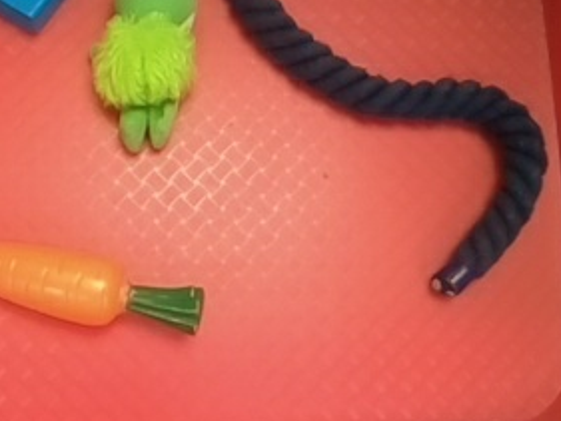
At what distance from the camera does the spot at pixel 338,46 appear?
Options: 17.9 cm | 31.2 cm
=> 31.2 cm
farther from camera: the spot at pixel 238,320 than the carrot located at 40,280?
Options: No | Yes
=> Yes
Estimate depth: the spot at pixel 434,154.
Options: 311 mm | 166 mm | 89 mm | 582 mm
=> 311 mm
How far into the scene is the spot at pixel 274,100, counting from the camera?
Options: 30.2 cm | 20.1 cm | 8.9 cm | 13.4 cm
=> 30.2 cm
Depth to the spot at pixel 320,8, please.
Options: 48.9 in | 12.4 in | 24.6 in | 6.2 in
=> 12.4 in
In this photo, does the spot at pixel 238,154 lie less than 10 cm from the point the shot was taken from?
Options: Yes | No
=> No
